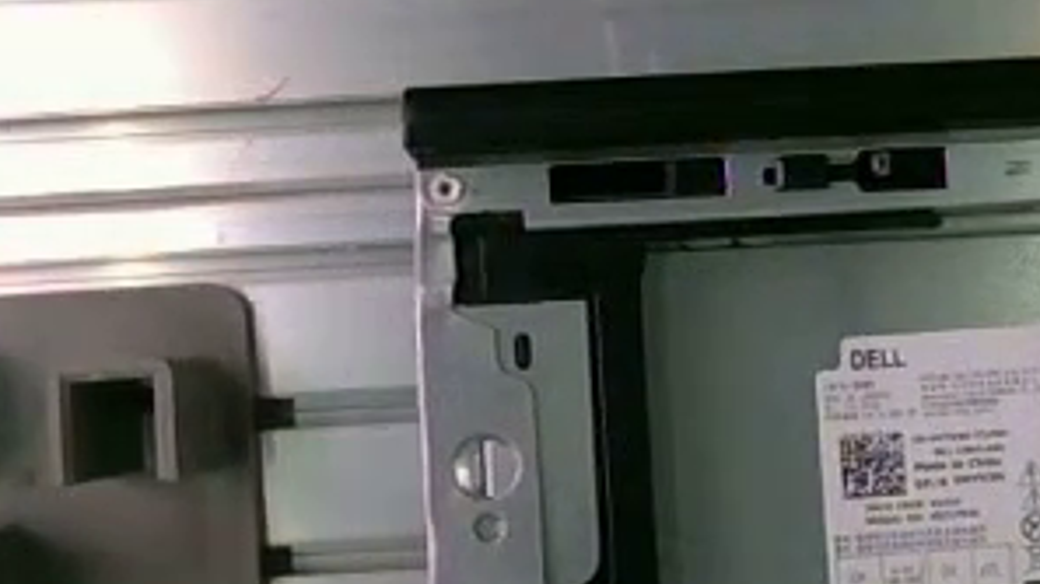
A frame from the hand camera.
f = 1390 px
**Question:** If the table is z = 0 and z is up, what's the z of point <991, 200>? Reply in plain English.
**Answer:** Relative to the table, the height of point <991, 200> is 166 millimetres.

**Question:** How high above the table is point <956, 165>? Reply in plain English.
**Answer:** Point <956, 165> is 166 millimetres above the table.

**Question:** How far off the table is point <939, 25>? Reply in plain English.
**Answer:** Measured up from the table, point <939, 25> is at 0 millimetres.

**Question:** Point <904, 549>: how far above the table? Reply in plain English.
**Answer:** Measured up from the table, point <904, 549> is at 155 millimetres.

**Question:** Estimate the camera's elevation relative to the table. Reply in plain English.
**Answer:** The lens's height over the table is 374 millimetres.

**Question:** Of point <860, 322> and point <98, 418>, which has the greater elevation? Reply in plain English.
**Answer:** The one that's higher is point <860, 322>.

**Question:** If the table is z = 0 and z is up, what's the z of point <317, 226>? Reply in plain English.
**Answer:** Measured up from the table, point <317, 226> is at 0 millimetres.

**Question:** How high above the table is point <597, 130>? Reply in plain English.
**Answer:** Point <597, 130> is 168 millimetres above the table.

